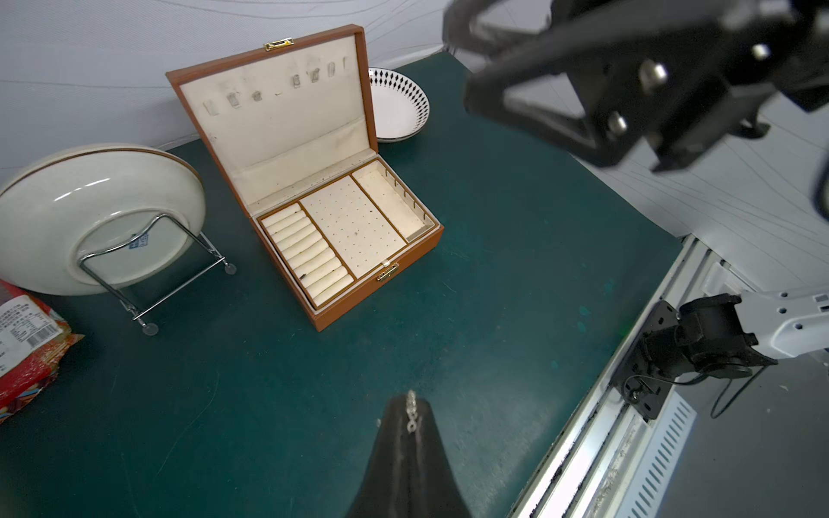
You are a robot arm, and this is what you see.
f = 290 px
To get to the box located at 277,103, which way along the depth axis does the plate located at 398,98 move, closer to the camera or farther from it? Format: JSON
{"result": "closer"}

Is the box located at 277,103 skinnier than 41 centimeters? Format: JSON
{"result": true}

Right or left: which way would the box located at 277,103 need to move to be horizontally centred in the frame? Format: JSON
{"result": "right"}

